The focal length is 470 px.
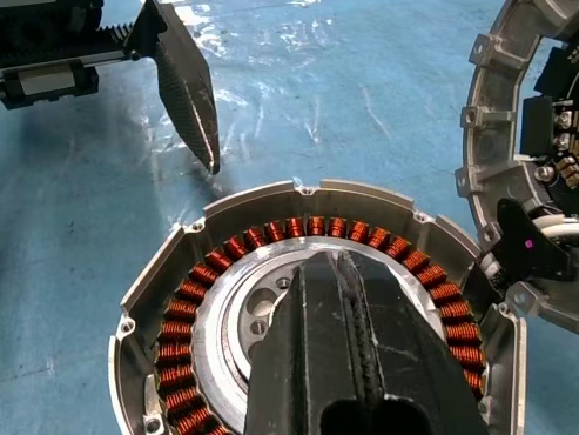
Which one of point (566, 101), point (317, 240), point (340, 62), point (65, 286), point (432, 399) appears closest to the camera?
point (432, 399)

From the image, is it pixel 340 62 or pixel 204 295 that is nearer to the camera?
pixel 204 295

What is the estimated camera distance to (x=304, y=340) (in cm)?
6.9

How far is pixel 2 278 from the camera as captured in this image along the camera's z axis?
0.173 meters

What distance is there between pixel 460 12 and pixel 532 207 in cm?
28.8

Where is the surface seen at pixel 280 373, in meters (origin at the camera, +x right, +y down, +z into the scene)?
(-0.001, 0.022, 0.067)

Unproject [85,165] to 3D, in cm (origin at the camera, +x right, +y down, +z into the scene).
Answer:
(-9.8, -2.5, 21.9)

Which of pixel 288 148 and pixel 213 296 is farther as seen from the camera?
pixel 288 148

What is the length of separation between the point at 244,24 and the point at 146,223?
0.654ft

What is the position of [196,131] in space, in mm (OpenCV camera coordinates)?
(-32, -30, 159)

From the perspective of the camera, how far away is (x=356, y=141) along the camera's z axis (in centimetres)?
23.2

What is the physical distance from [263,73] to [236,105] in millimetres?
37

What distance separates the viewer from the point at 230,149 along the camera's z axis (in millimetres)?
227

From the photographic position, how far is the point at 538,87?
10.9 centimetres

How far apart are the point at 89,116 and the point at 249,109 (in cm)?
8.6

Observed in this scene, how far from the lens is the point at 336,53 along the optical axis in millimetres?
297

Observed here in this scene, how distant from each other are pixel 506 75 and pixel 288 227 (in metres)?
0.070

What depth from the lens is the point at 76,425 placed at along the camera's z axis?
0.442ft

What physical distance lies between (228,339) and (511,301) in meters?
0.069

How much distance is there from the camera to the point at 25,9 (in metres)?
0.154

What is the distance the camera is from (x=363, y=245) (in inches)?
5.28

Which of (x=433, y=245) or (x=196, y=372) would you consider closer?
(x=196, y=372)

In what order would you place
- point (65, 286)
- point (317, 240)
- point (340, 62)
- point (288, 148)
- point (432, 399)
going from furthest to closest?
point (340, 62), point (288, 148), point (65, 286), point (317, 240), point (432, 399)
